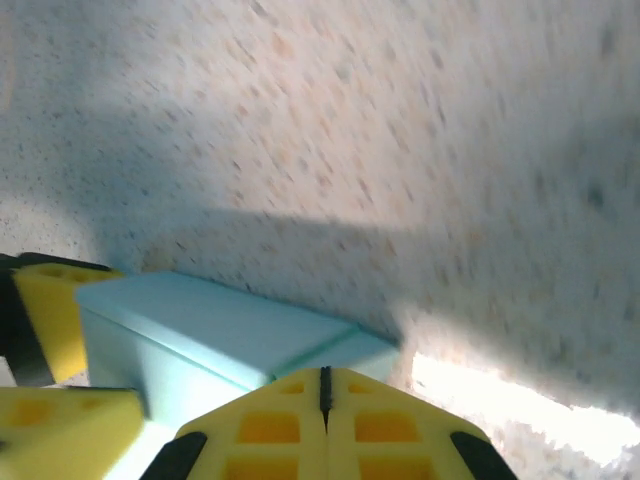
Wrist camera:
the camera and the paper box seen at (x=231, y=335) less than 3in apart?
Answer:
no
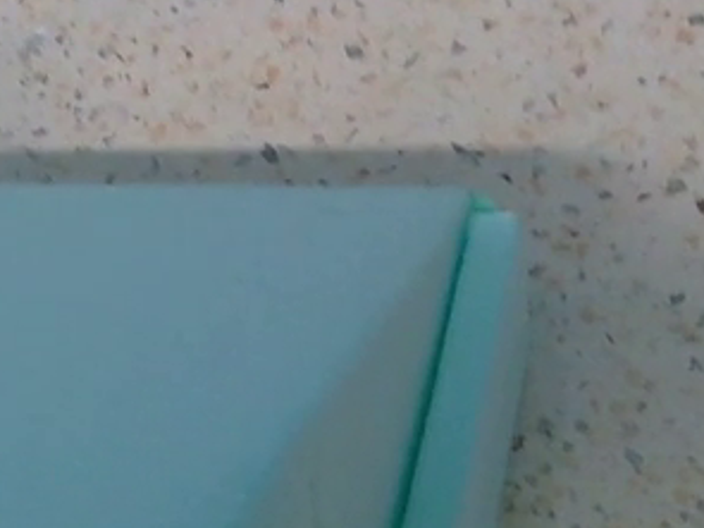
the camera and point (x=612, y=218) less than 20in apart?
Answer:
yes
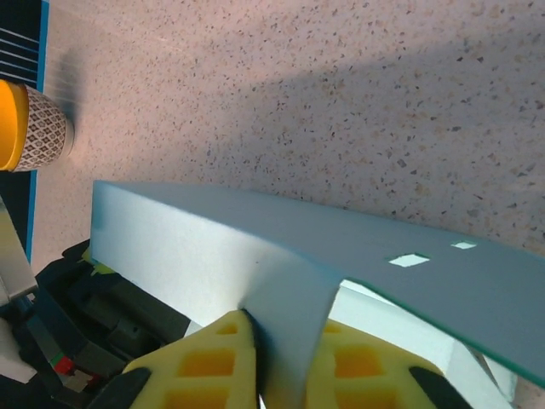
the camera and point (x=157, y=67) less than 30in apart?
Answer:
yes
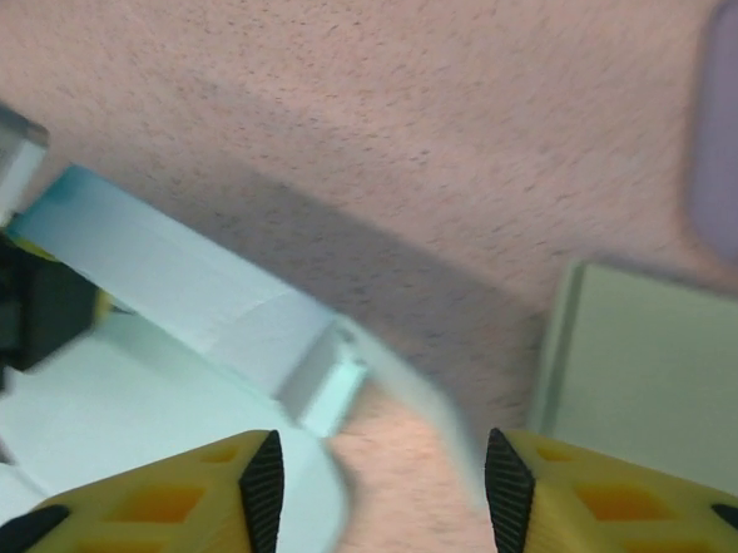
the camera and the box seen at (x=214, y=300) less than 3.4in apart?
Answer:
no
